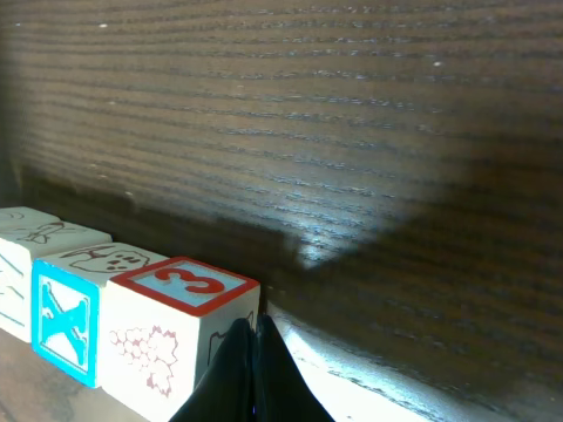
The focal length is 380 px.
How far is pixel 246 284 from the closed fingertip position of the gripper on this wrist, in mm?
17

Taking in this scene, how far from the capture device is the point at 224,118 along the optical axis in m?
0.109

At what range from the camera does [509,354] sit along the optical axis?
0.087m

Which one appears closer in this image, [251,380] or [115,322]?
[251,380]

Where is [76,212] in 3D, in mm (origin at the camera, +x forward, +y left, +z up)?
(139, 79, -1)

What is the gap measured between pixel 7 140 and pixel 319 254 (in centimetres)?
14.5

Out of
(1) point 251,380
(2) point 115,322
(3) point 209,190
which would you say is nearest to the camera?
(1) point 251,380

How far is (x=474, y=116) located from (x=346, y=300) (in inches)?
2.04

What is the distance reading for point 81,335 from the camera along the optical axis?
0.096 m

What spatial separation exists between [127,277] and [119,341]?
16 millimetres

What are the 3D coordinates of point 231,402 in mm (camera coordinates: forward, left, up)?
(57, 8, -29)

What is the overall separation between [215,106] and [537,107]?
77 mm

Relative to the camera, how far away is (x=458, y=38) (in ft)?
0.277

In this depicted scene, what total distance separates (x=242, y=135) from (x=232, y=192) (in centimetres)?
1.7

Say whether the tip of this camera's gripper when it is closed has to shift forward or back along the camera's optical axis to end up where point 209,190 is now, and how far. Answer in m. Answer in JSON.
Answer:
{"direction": "forward", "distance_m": 0.019}

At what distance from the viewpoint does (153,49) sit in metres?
0.117

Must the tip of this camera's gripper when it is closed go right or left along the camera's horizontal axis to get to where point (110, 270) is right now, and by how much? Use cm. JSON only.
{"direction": "left", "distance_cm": 3.7}

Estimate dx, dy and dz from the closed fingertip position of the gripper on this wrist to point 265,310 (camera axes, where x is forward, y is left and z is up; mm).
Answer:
(16, -6, 6)

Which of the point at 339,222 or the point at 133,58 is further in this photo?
the point at 133,58

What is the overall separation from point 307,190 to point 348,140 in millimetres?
16

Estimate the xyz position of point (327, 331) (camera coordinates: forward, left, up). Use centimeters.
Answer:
(10.3, -1.2, -3.2)

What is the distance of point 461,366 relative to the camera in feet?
0.299

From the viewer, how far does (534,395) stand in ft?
0.282

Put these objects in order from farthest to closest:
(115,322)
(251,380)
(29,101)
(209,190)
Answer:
(29,101) → (209,190) → (115,322) → (251,380)

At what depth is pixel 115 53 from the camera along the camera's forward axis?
123 millimetres

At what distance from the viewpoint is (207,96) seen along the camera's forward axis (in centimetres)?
11.1

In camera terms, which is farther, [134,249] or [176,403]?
[134,249]
